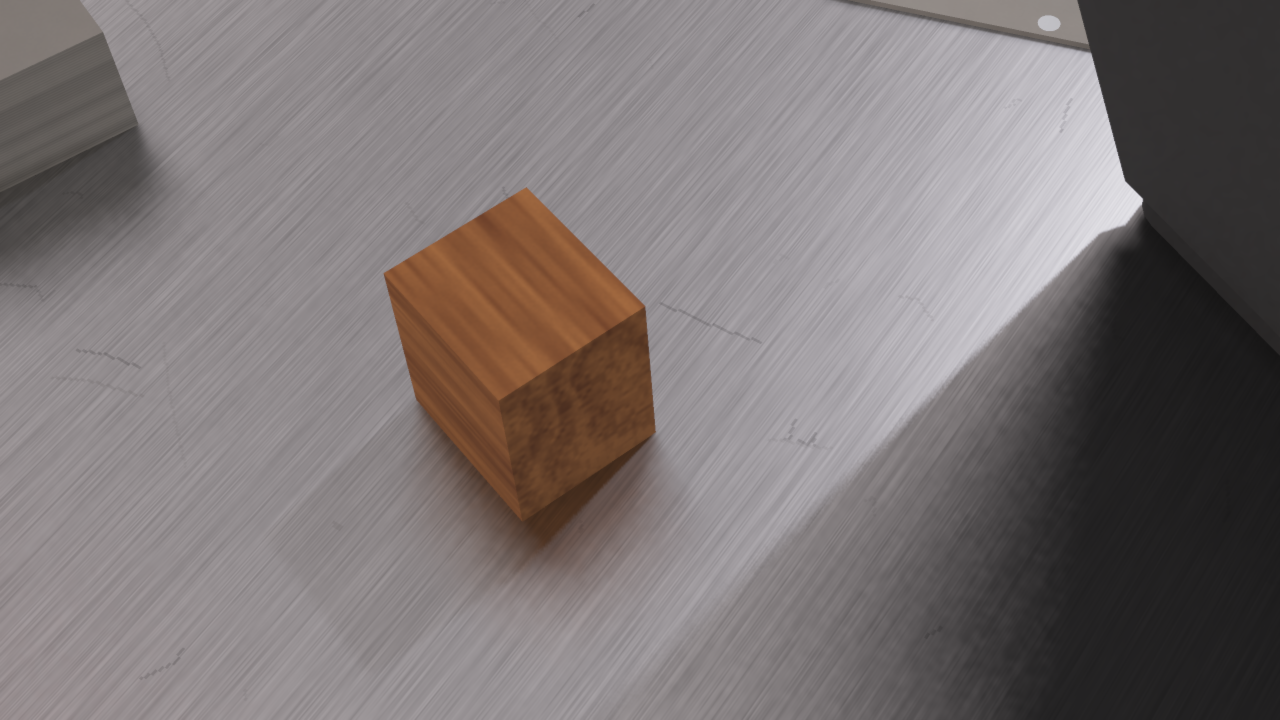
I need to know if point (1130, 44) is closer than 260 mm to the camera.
No.
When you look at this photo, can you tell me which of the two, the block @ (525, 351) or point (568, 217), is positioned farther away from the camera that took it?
Point (568, 217).
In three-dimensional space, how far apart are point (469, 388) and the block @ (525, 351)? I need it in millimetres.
14 mm.
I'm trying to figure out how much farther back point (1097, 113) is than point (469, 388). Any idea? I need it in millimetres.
75 mm.
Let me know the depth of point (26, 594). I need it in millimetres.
365 mm.
